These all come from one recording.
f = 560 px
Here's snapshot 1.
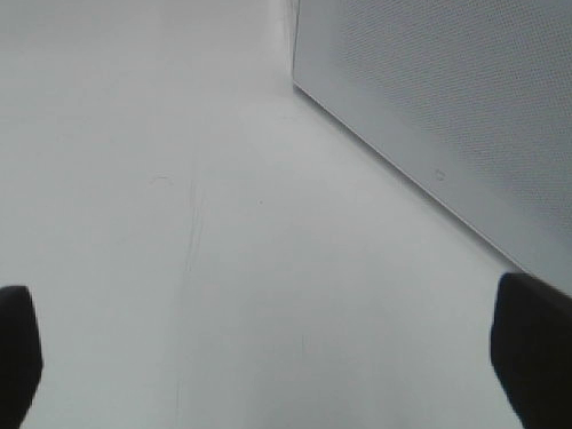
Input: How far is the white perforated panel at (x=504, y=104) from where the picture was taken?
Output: 355 mm
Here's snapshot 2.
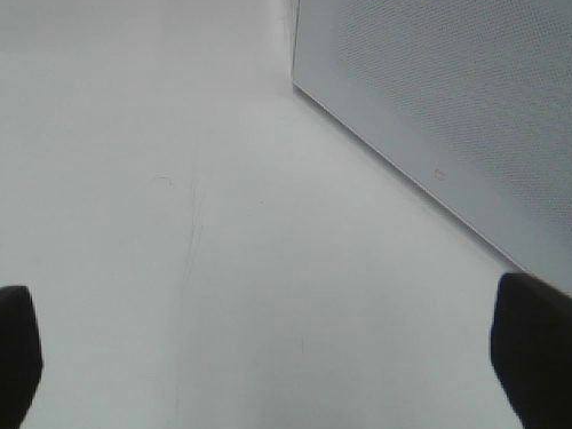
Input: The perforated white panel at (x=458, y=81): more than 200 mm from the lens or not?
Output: Yes
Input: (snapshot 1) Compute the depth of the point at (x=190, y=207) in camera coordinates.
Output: 445 mm
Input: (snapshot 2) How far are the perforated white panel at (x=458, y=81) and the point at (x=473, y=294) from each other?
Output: 149 mm
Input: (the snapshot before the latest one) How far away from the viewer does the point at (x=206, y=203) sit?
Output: 448 mm
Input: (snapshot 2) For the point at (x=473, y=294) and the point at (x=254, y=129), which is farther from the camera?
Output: The point at (x=254, y=129)
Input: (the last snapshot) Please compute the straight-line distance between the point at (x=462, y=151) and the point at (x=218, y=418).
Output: 242 mm
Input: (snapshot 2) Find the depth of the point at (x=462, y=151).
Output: 403 mm
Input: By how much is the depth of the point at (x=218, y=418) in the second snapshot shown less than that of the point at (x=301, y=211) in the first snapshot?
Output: 99 mm
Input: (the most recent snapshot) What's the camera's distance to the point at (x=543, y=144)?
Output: 345 mm
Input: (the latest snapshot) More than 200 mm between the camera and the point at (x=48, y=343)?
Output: Yes
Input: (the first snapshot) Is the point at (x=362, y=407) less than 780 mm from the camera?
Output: Yes
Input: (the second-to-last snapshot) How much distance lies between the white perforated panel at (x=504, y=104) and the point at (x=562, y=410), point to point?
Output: 287 mm
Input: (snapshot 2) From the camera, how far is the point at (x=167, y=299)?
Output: 396 mm
